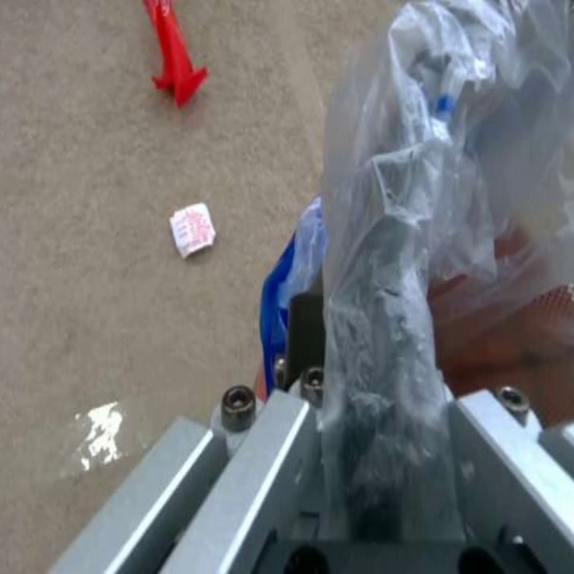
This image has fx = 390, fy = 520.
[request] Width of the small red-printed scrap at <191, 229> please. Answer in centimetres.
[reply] My estimate is 4.8 centimetres.
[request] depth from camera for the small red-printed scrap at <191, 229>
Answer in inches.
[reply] Its depth is about 18.3 inches.
